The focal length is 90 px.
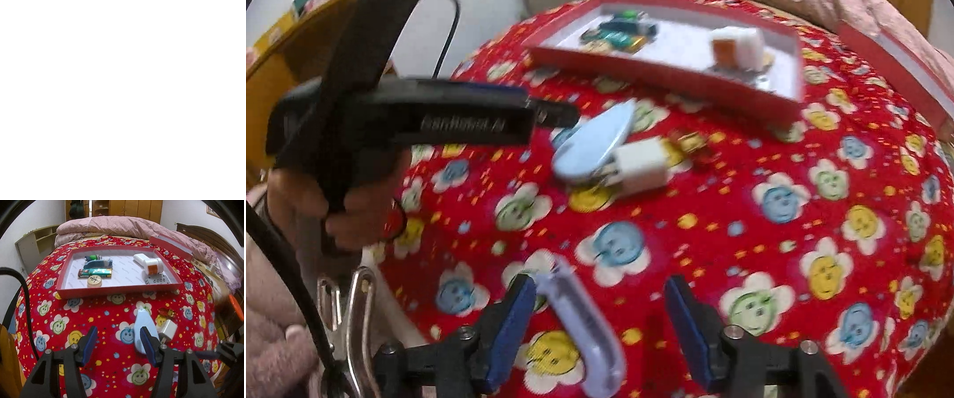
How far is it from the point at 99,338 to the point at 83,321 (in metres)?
0.041

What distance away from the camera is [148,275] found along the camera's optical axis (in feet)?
0.693

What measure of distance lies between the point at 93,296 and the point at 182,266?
32.3 cm

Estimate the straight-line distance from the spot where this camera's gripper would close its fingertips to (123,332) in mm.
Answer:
25

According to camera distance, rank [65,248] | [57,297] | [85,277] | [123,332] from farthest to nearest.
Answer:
[65,248] → [85,277] → [57,297] → [123,332]

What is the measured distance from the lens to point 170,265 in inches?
10.94

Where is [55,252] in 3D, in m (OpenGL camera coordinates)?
(-0.325, 0.273, -0.354)

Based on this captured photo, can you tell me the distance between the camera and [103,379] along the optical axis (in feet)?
0.344

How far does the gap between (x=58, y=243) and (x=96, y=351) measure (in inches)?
35.40

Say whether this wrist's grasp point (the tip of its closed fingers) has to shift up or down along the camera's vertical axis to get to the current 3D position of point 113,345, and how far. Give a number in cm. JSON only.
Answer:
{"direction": "down", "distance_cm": 3.1}

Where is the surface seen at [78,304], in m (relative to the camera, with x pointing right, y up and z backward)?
(-0.076, -0.001, -0.168)

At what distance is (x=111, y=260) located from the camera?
215 mm

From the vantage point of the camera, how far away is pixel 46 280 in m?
0.197

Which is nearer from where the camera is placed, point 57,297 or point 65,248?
point 57,297

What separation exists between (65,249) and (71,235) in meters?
0.403

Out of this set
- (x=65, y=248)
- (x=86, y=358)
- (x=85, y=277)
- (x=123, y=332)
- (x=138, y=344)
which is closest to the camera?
(x=86, y=358)

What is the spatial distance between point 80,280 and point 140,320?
15.7 centimetres

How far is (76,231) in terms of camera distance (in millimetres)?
553

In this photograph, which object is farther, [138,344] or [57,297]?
[57,297]

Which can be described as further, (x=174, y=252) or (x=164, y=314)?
(x=174, y=252)

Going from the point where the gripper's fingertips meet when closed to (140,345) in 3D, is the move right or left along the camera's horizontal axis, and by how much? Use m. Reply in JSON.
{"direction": "right", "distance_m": 0.034}

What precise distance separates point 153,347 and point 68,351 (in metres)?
0.077

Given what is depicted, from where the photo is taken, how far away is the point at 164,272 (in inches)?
9.89

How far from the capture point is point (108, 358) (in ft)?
0.409

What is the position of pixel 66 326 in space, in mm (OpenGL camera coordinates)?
(-91, -41, -144)

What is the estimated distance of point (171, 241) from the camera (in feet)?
1.514

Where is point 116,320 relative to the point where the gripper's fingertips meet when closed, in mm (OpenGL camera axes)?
(-1, 7, -30)
